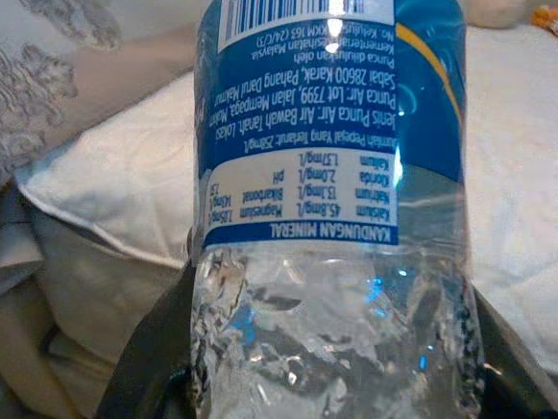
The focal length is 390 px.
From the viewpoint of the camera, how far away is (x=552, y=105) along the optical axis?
642 mm

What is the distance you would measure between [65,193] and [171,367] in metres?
0.413

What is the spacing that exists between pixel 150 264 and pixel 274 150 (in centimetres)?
38.4

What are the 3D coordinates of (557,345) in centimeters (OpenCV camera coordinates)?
(23.7, 11.6, 33.1)

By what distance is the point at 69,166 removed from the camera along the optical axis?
1.422 ft

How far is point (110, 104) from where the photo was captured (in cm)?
51.8

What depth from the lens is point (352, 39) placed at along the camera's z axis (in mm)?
64

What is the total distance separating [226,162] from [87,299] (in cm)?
49.0

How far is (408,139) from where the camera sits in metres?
0.064

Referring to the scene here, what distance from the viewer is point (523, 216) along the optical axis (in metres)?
0.399

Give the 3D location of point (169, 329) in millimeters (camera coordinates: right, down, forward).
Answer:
(-19, 21, 69)

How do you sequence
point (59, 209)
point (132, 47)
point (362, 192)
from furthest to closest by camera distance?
1. point (132, 47)
2. point (59, 209)
3. point (362, 192)

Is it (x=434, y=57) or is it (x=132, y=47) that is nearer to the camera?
(x=434, y=57)

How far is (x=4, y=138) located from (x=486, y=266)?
0.485 m

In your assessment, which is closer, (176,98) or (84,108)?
(84,108)

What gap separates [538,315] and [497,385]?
1.106 ft

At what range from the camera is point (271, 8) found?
67 millimetres

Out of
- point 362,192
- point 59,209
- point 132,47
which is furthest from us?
point 132,47

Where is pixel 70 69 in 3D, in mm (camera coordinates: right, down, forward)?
(-246, -165, 460)

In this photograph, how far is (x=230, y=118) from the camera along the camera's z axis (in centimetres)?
6.8

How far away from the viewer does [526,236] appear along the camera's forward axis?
0.379 metres

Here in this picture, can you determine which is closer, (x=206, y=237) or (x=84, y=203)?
(x=206, y=237)
